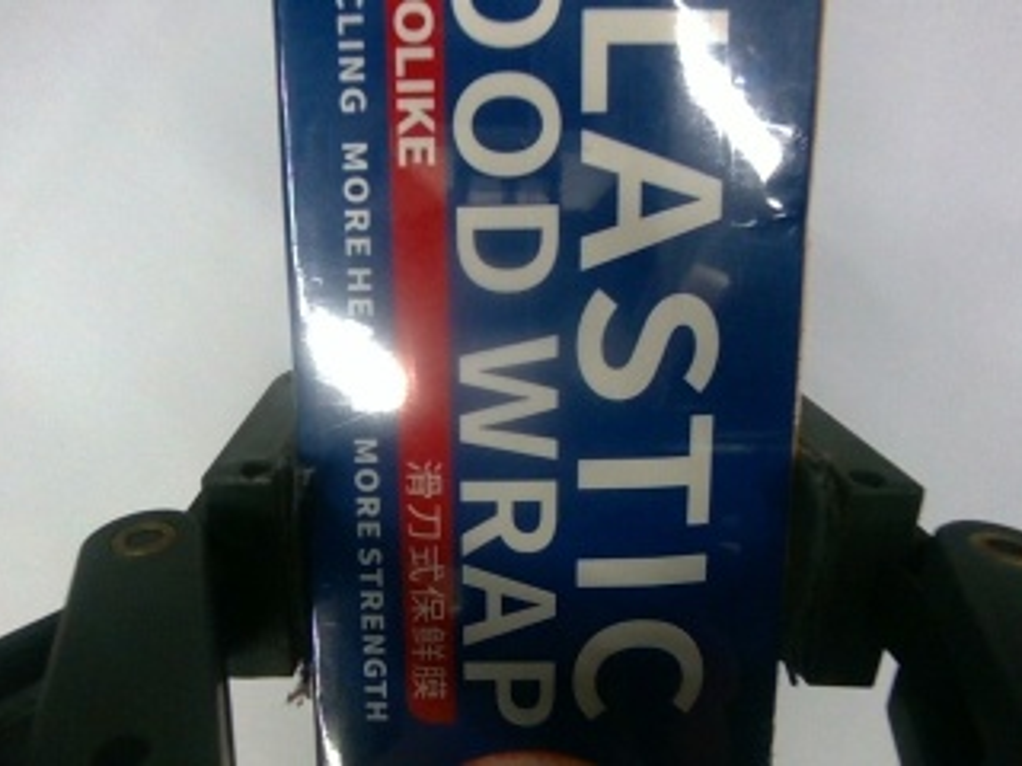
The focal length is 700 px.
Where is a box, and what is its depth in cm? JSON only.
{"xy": [547, 148], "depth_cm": 7.2}
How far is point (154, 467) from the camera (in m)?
0.215
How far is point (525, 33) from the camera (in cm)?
6.9
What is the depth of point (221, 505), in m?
0.071
